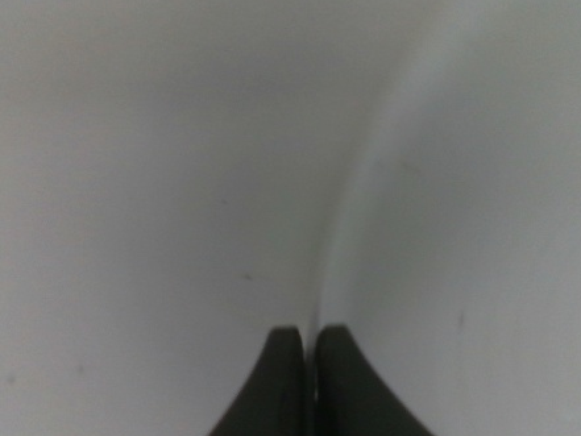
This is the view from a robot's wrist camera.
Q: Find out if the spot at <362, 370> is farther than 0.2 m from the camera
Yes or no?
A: no
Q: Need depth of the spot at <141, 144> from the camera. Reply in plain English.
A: It's about 0.129 m away.
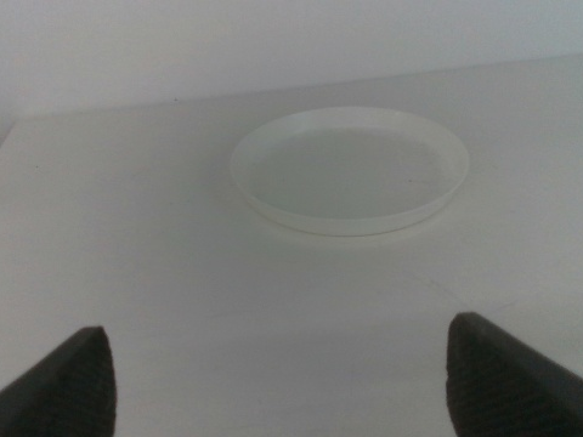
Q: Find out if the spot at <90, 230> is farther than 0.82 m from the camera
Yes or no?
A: no
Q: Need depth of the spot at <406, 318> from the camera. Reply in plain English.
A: It's about 0.316 m away.
